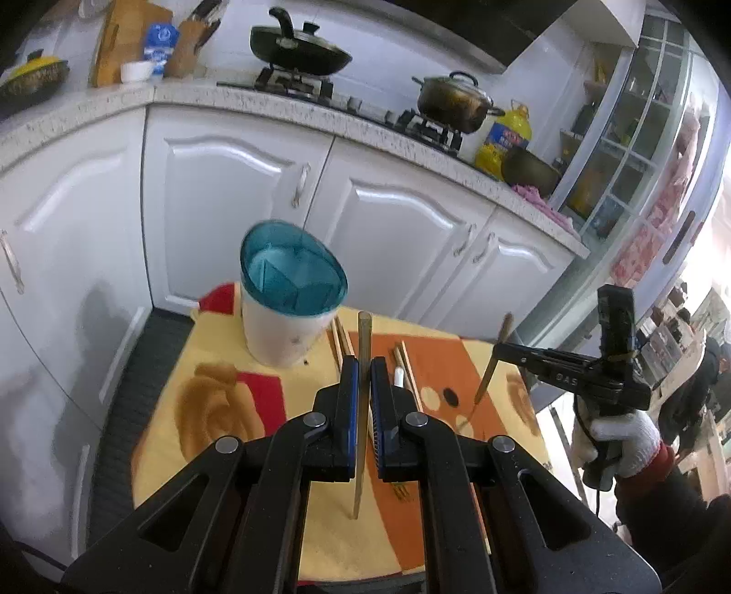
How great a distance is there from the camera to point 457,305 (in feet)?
2.924

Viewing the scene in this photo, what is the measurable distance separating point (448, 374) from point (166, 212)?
73.6 centimetres

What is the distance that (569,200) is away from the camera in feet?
2.927

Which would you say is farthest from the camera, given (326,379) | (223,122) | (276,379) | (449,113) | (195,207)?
(449,113)

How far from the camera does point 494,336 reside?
104.0cm

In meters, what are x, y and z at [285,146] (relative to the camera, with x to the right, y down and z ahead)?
(-0.159, -0.318, 0.512)

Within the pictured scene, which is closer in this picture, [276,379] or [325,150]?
[276,379]

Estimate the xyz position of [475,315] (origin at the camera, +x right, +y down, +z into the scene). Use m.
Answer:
(0.399, 0.055, 0.933)

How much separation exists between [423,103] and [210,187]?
651 millimetres

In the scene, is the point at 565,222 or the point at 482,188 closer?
the point at 482,188

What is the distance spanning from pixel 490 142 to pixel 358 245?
0.752 metres

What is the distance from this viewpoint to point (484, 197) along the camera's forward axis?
625 millimetres

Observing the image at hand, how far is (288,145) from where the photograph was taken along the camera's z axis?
51.1 centimetres

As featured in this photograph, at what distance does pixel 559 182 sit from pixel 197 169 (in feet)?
4.223

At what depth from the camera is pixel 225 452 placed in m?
0.062

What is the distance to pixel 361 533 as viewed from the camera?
0.706 feet

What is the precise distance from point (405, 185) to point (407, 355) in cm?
39.0

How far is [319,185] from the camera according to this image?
1.918 ft

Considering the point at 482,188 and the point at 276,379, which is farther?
the point at 482,188

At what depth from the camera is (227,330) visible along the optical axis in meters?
0.344

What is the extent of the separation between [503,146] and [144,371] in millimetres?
1478

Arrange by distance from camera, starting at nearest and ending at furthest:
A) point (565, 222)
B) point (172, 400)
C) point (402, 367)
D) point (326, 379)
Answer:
point (172, 400) < point (326, 379) < point (402, 367) < point (565, 222)

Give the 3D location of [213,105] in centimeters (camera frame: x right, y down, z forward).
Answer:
(-29.6, -38.5, 40.3)
